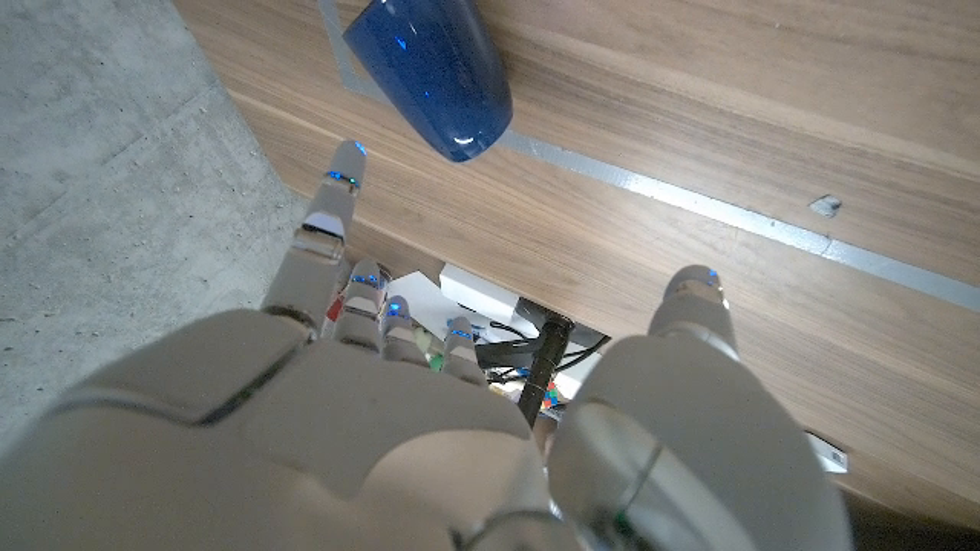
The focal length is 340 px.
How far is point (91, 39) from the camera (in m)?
0.327
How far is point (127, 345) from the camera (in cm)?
47.2
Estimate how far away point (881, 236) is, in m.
0.243
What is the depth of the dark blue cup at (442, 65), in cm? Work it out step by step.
Real span ≈ 7.4 cm
Endpoints: (393, 102), (486, 32)
Span in pixels = sqrt((486 - 393)^2 + (102 - 32)^2) = 116 px
Distance = focal length * real span / span in pixels = 340 * 7.4 / 116 = 21.7 cm
